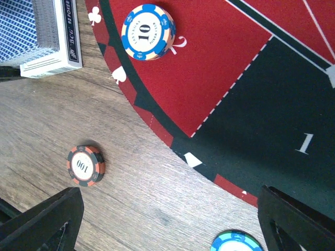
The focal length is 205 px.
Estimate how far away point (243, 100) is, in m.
0.140
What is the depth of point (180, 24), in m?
0.153
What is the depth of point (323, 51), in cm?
12.1
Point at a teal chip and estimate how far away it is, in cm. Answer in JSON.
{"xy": [236, 242], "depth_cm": 15.0}
